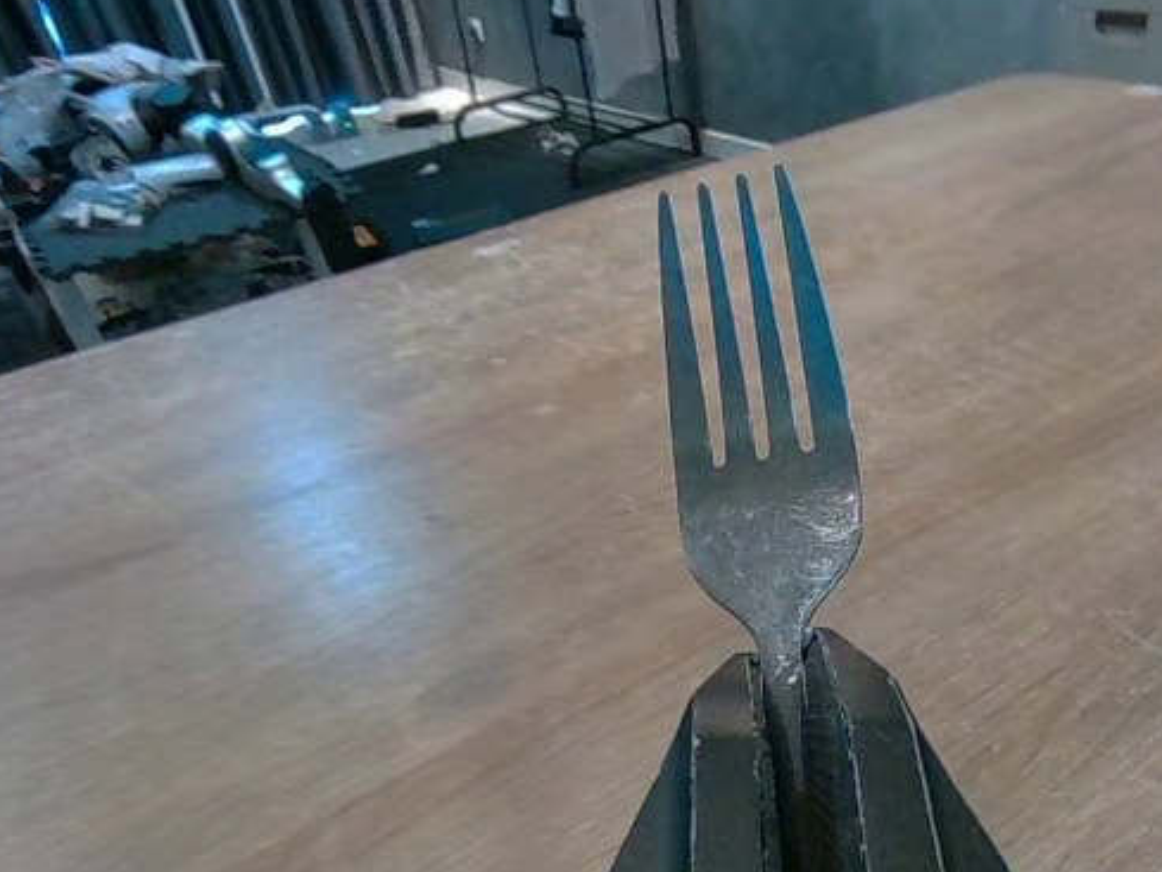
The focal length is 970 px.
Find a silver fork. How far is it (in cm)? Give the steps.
Location: (768, 526)
Opposite edges: (678, 484), (856, 469)
Apparent size = √((856 − 678)² + (484 − 469)²) = 179 px
Actual size ≈ 2.3 cm
Depth = focal length × actual size / apparent size = 970 × 2.3 / 179 = 12.5 cm
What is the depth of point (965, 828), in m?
0.078
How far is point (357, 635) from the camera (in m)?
0.285
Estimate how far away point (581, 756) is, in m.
0.235
